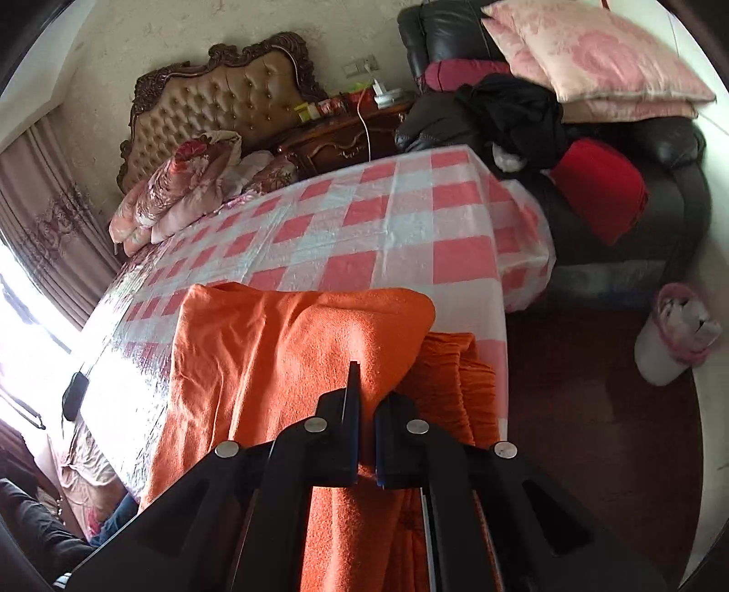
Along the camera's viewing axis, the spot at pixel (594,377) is 60.0 centimetres out.
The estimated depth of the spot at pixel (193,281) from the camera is 42.7 centimetres.
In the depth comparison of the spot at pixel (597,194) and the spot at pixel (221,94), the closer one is the spot at pixel (597,194).
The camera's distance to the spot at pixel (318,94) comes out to 113.9 centimetres.
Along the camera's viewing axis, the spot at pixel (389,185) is 37.4 centimetres out.
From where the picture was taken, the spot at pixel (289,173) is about 114.7 centimetres away.
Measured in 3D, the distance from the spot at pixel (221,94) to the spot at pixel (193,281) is 144.4 centimetres.
